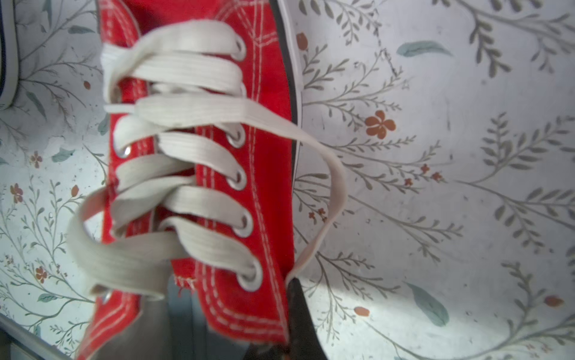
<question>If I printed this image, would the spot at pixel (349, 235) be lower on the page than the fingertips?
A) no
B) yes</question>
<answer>A)</answer>
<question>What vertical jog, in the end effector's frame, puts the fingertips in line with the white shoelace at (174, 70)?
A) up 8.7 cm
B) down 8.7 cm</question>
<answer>A)</answer>
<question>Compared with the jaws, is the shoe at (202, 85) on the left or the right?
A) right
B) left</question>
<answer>B)</answer>
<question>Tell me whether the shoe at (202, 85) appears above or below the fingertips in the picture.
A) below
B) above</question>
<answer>B)</answer>
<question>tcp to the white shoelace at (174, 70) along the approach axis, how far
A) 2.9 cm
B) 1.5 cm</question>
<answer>B)</answer>
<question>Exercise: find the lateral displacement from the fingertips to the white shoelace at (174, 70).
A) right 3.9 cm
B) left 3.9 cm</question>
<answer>B)</answer>
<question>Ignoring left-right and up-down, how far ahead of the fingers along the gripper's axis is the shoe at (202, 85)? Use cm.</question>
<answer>1.3 cm</answer>
